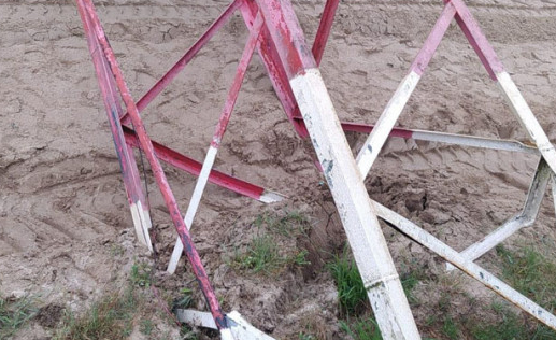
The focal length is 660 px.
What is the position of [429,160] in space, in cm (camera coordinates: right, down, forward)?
(91, -5, 399)

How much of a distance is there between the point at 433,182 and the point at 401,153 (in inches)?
14.5

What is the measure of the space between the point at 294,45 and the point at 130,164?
107 cm

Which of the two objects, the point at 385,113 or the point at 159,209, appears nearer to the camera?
the point at 385,113

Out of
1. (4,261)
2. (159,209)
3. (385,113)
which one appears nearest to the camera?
(385,113)

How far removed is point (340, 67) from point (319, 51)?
1.22 meters

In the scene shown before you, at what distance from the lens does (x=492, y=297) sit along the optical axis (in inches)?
113

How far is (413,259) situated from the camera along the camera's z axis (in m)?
3.02

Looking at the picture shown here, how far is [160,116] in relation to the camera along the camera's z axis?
12.4 ft

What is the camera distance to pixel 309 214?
10.3 feet

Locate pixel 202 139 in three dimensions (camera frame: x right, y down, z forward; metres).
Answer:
(-0.43, -0.17, 3.73)

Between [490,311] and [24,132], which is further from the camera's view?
[24,132]

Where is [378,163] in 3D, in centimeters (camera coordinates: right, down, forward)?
(58, -4, 388)

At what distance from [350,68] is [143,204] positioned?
2093 mm

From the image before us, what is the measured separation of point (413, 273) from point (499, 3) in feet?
11.1

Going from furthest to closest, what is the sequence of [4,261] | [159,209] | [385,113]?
1. [159,209]
2. [4,261]
3. [385,113]

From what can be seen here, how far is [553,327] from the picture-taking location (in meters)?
2.31

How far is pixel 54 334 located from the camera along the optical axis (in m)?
2.38

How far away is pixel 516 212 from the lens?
3556 mm

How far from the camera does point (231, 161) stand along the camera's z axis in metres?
3.68

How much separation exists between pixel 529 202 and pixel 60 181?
7.29 feet

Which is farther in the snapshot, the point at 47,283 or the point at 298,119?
the point at 298,119

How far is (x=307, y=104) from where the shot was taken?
2051 millimetres
